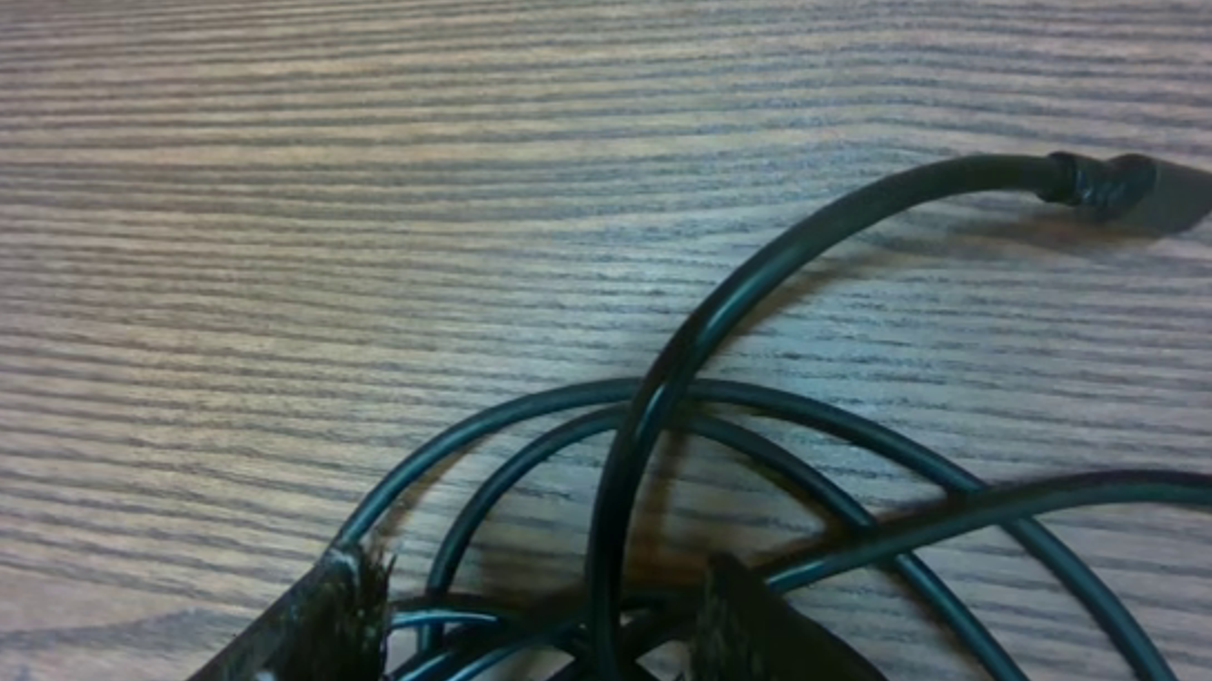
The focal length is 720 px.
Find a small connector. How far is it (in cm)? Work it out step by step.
Pixel: (1141, 192)
Edges: (1124, 226), (1142, 155)
Apparent size = sqrt((1142 - 1124)**2 + (226 - 155)**2) = 73 px
Actual size ~ 1.2 cm
Depth = focal length * actual size / apparent size = 720 * 1.2 / 73 = 11.8 cm
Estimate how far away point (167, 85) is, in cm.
17.2
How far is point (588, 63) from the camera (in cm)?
15.2
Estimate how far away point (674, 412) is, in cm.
13.1
